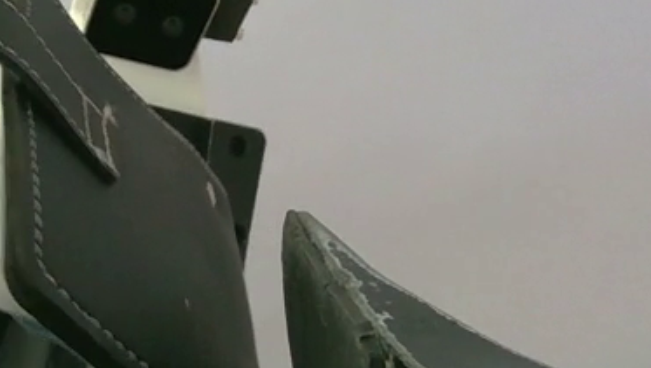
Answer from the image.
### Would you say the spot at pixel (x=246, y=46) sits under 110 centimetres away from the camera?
Yes.

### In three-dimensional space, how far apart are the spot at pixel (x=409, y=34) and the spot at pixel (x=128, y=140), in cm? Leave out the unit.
53.5

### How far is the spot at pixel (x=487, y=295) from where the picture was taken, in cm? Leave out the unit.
70.8

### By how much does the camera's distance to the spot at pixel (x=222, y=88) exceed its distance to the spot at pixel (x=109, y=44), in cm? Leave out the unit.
37.8

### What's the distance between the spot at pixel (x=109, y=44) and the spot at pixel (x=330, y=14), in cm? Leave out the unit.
39.5

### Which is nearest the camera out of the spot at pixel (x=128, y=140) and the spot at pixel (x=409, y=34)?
spot at pixel (x=128, y=140)

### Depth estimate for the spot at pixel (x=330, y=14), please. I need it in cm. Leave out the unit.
63.7

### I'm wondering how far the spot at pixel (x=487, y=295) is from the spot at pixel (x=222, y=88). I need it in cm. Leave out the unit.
29.7

